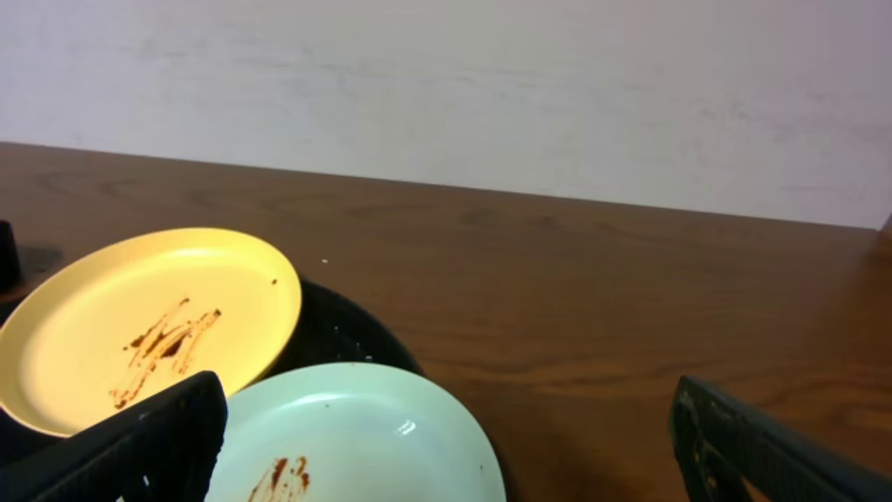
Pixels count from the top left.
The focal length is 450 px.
**Relative to the gripper, how far over to the left or right is the yellow plate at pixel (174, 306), in inches?**
7.8 inches left

**Tell me the distance between the camera and the yellow plate. Answer in inches.**
13.1 inches

